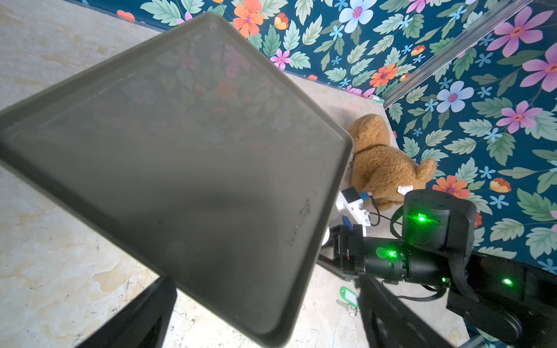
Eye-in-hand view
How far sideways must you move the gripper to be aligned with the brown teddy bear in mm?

Lining my fingers up with the brown teddy bear takes a sideways move of 253 millimetres right.

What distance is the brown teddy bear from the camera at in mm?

In camera coordinates, the brown teddy bear has a depth of 419 millimetres.

